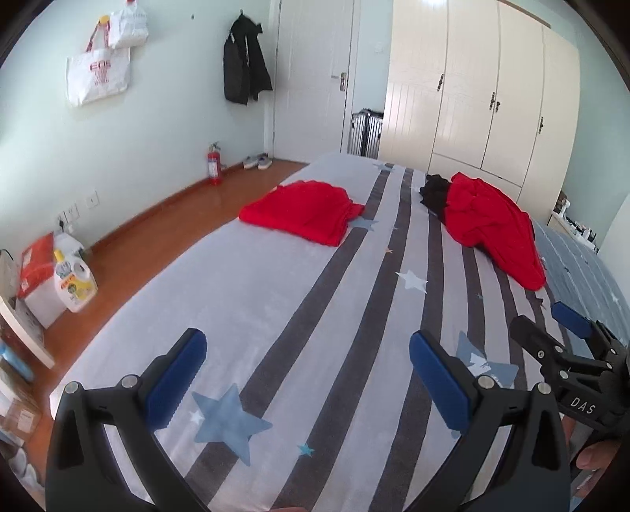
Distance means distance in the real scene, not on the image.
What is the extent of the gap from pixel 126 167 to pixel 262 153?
1.60 metres

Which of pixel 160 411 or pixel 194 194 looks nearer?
pixel 160 411

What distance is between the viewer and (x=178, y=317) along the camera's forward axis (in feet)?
1.12

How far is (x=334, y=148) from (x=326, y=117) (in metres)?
0.33

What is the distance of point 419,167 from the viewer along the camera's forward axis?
1.51 m

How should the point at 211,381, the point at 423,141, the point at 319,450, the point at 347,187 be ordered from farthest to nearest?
the point at 423,141
the point at 347,187
the point at 211,381
the point at 319,450

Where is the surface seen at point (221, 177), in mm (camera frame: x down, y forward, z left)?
(-675, 1945, 750)

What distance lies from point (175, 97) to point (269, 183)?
1081mm

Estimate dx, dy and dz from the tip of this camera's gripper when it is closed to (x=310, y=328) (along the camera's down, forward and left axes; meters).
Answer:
(0.073, 0.217, -0.004)

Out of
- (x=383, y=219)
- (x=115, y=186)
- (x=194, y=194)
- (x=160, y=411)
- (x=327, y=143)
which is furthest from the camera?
(x=327, y=143)

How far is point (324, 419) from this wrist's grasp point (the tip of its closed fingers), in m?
0.19

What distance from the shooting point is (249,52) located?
1.50 metres

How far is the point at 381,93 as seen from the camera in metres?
1.74

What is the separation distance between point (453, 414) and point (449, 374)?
0.02 meters

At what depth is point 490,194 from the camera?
580 mm

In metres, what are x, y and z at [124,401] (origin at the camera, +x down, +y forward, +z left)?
(0.047, 0.050, 0.059)

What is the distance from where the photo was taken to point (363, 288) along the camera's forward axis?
417 mm

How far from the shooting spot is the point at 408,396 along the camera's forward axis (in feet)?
0.85

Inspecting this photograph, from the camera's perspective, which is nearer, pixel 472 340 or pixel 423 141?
pixel 472 340

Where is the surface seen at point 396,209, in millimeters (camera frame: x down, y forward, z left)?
(-135, 676, -261)

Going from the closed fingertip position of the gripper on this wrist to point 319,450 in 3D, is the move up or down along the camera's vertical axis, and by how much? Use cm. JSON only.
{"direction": "down", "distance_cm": 18.4}

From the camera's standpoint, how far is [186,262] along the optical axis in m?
0.45

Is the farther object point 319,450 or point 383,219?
point 383,219

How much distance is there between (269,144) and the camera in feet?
8.14

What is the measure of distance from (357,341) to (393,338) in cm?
5.8

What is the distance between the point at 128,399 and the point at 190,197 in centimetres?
194.5

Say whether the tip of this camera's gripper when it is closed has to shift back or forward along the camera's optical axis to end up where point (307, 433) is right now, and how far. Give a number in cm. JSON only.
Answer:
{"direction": "forward", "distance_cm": 9.3}
